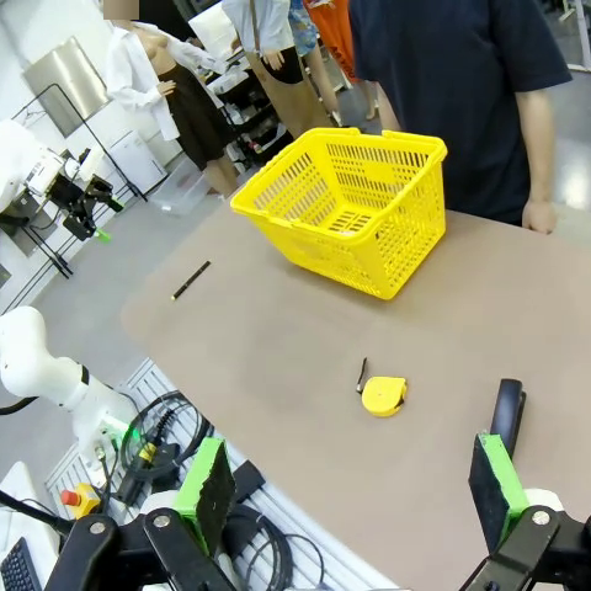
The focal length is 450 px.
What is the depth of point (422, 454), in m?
0.575
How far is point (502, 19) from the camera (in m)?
0.690
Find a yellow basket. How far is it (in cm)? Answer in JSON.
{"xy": [349, 202], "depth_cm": 97.0}
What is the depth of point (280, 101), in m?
2.150
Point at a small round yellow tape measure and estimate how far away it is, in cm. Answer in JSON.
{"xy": [382, 397], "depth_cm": 62.9}
